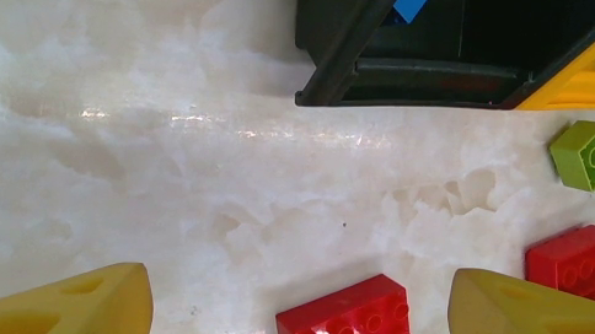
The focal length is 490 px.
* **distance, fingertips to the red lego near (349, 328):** 146 millimetres
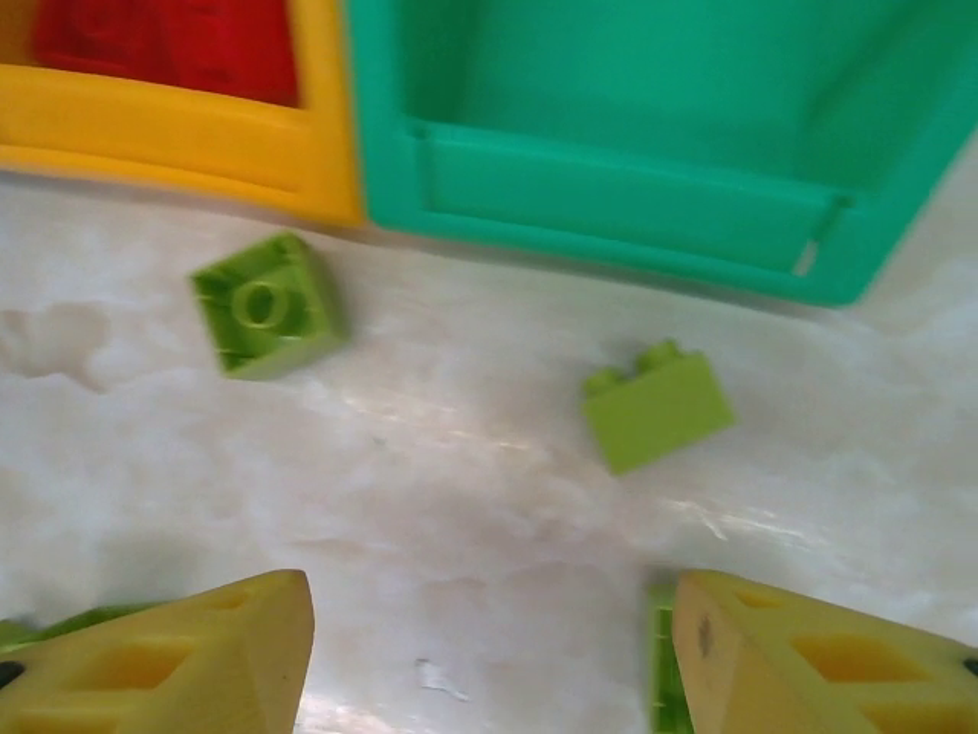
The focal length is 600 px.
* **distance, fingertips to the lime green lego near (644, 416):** 64 millimetres
